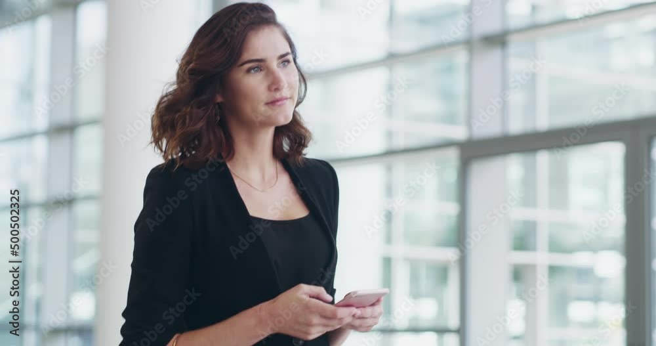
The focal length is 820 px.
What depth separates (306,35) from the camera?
19.7 feet

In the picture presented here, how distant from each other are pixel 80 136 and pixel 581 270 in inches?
208

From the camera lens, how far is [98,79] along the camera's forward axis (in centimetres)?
796

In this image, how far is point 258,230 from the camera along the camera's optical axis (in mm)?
1810

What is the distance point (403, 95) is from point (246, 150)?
3624 millimetres

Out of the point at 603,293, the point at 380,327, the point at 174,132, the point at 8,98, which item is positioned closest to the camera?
the point at 174,132

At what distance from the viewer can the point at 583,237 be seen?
14.5 feet

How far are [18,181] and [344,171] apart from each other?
13.4 ft

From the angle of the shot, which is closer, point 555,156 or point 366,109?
point 555,156

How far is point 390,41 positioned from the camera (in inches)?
217

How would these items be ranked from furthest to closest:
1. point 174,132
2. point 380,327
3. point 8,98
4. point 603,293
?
point 8,98 → point 380,327 → point 603,293 → point 174,132

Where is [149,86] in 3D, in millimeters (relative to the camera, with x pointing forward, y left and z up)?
(5613, 1227, 594)

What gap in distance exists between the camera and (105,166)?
19.1 feet

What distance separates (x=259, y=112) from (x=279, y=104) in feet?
0.16

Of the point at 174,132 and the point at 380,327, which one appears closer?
the point at 174,132

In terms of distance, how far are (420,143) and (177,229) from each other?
12.0ft

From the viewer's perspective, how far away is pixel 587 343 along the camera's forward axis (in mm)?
4348

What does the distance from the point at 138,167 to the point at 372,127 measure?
164cm

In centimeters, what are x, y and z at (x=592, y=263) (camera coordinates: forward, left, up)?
(437, -141, -48)

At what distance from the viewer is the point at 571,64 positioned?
4441mm

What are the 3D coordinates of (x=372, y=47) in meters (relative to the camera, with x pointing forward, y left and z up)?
(5.65, -0.31, 0.87)

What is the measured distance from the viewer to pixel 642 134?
400cm

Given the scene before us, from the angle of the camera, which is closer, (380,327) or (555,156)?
(555,156)
